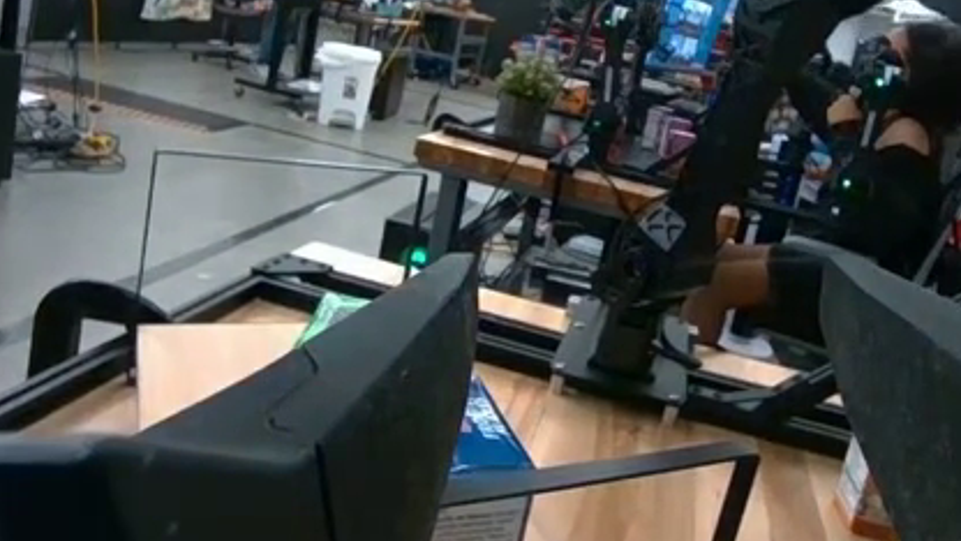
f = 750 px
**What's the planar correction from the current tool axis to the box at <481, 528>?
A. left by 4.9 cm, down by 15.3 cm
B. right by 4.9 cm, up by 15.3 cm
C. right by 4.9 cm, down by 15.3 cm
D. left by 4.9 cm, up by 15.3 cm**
A. left by 4.9 cm, down by 15.3 cm

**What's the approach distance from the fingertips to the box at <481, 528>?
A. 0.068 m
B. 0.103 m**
B. 0.103 m

